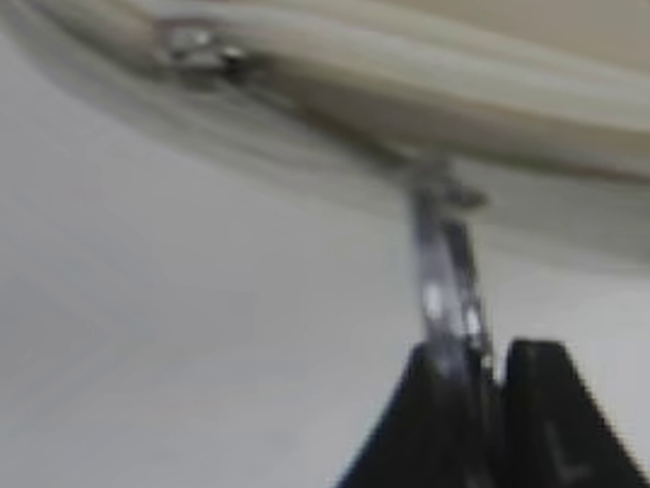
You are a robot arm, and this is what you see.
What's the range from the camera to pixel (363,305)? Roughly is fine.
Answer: Its depth is about 26 centimetres.
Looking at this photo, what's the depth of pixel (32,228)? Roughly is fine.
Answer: Somewhere near 27 centimetres.
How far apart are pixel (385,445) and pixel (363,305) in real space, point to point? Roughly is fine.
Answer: Roughly 16 centimetres in a straight line.
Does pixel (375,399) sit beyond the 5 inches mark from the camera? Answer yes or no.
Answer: Yes
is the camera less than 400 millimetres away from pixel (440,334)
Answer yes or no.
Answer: Yes
